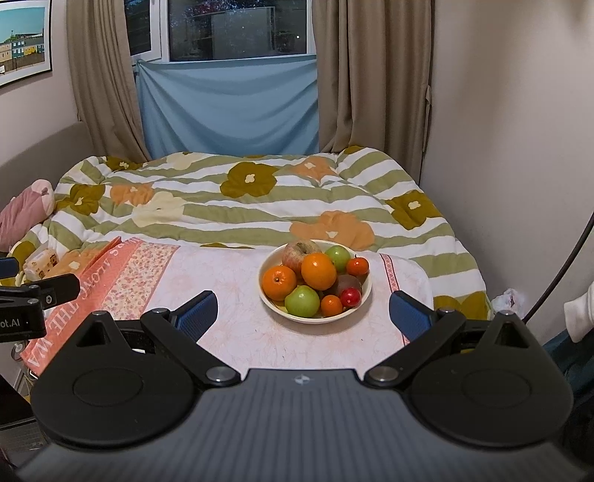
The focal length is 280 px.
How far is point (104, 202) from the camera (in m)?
1.02
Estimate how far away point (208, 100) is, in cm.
149.6
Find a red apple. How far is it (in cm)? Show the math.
Pixel: (293, 253)
Opposite edges: (287, 267), (311, 240)
Apparent size = √((311 - 287)² + (267 - 240)²) = 36 px
Physical size ≈ 6.6 cm
Depth = focal length × physical size / apparent size = 280 × 6.6 / 36 = 51.3 cm
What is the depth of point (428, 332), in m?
0.07
